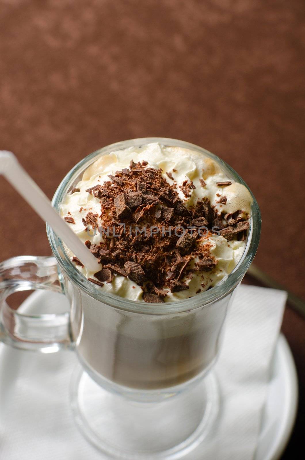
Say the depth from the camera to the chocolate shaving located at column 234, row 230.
~27.4 cm
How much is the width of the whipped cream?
~6.9 cm
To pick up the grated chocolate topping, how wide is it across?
~6.5 cm
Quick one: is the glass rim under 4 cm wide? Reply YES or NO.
NO
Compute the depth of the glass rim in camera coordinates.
~25.5 cm
